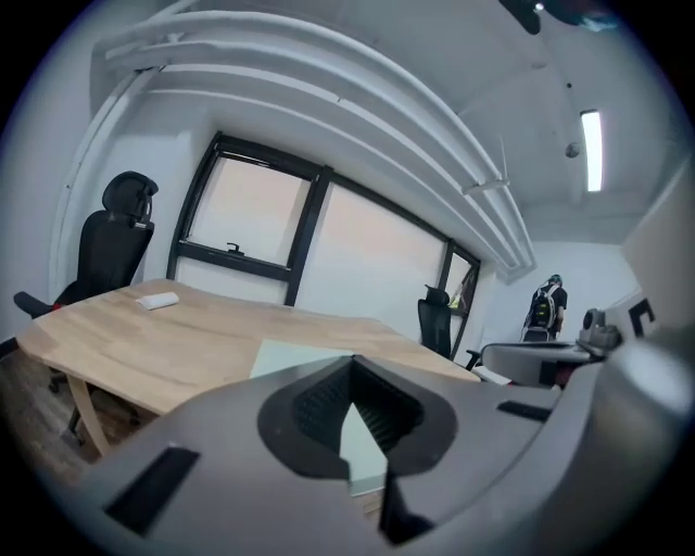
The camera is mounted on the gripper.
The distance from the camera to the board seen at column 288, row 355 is 325 mm.
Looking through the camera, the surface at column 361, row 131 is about 892 mm away.
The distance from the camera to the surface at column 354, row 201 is 1270 mm.
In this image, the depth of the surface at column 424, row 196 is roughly 1198 mm.
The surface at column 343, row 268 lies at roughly 1306 mm from the camera.
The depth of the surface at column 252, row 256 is 1030 mm.
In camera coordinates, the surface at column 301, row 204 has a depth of 1110 mm.
